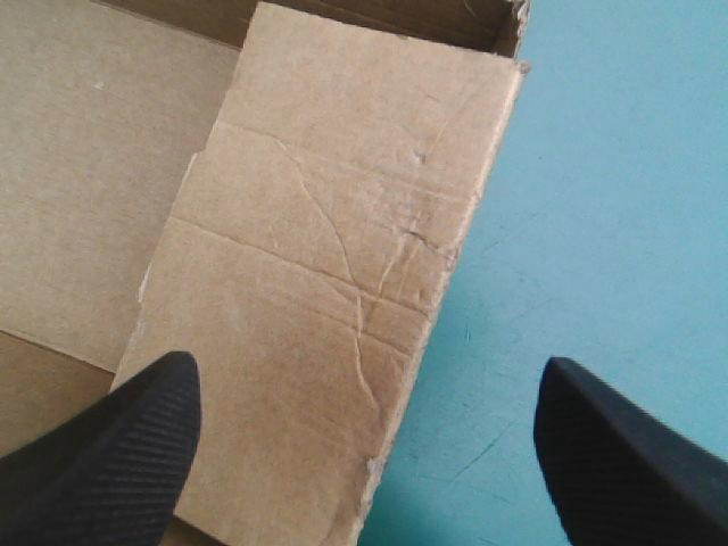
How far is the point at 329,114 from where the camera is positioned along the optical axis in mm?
182

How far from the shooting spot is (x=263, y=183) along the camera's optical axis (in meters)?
0.184

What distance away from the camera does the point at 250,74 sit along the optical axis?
19.1 centimetres

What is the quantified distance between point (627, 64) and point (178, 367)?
0.273 meters

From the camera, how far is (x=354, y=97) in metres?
0.181

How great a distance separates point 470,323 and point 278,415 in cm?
13.7

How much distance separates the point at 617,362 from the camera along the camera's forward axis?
27.7 cm

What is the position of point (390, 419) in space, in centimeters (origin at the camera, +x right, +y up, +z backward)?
(0.8, -5.1, -16.7)

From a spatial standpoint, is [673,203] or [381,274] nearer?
[381,274]

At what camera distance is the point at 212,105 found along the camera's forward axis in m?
0.293

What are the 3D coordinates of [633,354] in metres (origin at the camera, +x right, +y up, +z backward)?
(0.132, -0.053, -0.277)

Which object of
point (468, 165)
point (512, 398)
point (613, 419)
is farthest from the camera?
point (512, 398)

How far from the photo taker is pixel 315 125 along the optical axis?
18.3 cm

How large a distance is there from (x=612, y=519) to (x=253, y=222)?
0.130 metres

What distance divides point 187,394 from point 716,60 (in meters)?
0.301

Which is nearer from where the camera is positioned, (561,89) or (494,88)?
(494,88)

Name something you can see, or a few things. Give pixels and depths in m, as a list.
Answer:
- creased wall panel (331, 273): 0.174 m

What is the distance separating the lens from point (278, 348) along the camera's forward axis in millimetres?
175
